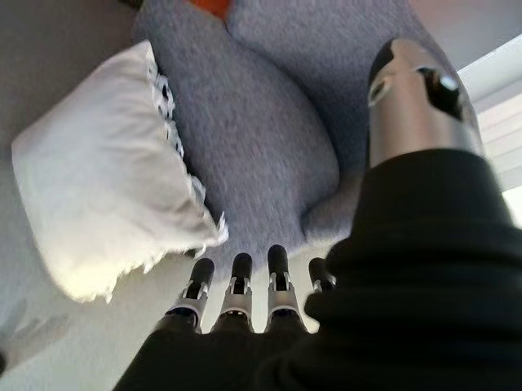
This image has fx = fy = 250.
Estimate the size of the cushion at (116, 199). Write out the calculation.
True size ≈ 32.9 cm
Opposite edges: (71, 93), (145, 268)
Apparent size = sqrt((145 - 71)^2 + (268 - 93)^2) = 190 px
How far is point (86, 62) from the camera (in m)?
0.73
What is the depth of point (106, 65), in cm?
42.2
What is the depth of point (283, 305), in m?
0.10
